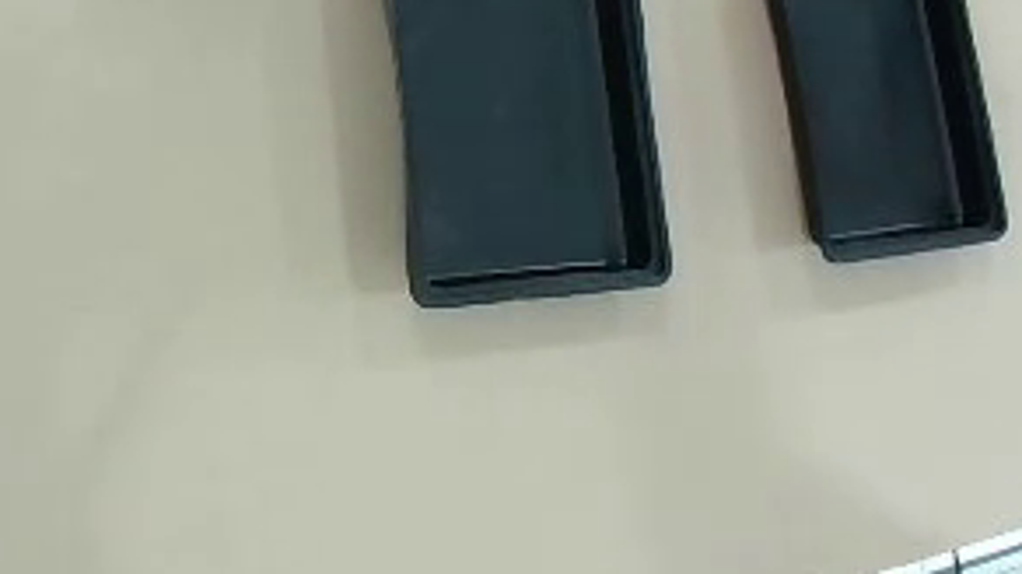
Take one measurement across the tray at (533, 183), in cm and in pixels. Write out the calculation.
Real size ≈ 12.8 cm
Edges: (403, 118), (647, 95)
Size in pixels = √((647 − 403)² + (118 − 95)²) = 245 px
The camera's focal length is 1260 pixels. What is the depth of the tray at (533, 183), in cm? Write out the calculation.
Distance from the camera = focal length × real size ÷ size in pixels = 1260 × 12.8 ÷ 245 = 65.8 cm
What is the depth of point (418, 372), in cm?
63.0
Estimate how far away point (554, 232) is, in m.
0.648
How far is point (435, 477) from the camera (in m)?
0.630
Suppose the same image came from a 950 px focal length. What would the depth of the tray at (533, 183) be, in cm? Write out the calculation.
Distance from the camera = focal length × real size ÷ size in pixels = 950 × 12.8 ÷ 245 = 49.6 cm
